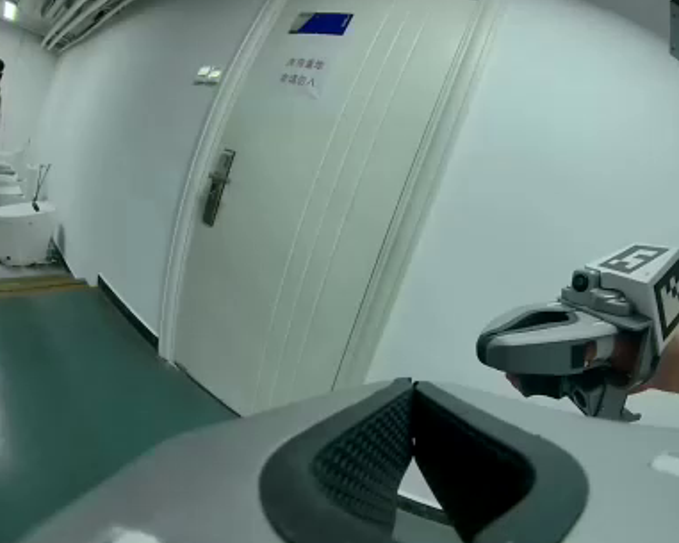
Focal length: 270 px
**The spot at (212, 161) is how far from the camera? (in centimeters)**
110.8 cm.

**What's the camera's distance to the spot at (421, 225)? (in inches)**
29.6 in.

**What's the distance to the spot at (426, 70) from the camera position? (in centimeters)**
70.4 cm.

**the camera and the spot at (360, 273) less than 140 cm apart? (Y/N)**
Y.

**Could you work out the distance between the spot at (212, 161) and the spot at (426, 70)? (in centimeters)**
92.6 cm.

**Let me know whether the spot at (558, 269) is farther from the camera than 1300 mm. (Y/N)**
N.

